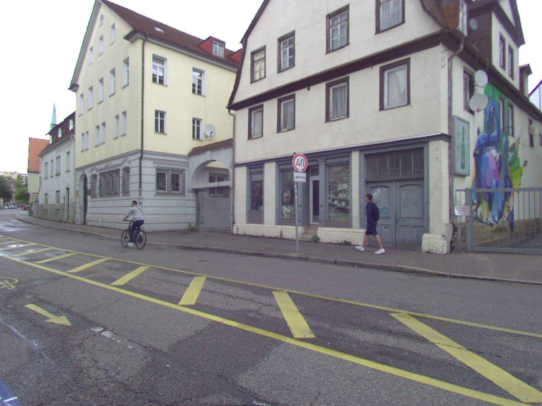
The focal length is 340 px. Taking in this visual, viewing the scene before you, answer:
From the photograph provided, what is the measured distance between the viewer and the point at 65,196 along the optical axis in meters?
28.7

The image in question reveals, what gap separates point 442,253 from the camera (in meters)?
10.5

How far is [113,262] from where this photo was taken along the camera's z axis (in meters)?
9.23

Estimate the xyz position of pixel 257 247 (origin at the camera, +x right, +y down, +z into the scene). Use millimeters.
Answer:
(-497, 1616, 12573)

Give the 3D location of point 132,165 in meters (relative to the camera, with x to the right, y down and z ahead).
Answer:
(-8.04, -2.13, 19.09)

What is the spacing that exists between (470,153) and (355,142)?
3.80m

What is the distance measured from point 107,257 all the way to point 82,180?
19.4m

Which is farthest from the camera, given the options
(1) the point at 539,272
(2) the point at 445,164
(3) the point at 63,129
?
(3) the point at 63,129

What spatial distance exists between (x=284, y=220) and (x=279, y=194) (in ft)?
3.89

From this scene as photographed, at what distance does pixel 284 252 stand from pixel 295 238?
11.4ft

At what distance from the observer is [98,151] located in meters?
22.7

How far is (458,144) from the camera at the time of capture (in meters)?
11.5

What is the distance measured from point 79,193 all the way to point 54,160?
9.11 meters

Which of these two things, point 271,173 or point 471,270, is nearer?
point 471,270

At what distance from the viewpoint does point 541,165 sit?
69.1ft

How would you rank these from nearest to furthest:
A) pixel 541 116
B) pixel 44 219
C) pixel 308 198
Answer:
pixel 308 198
pixel 541 116
pixel 44 219

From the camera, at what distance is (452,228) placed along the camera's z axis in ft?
35.8

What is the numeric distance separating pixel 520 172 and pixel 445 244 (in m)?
10.0

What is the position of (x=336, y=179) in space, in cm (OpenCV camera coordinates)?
(261, -94, 1370)

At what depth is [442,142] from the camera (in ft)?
35.6

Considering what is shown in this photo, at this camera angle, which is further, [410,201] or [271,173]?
[271,173]

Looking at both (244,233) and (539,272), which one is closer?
(539,272)

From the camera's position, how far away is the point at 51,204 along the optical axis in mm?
32586
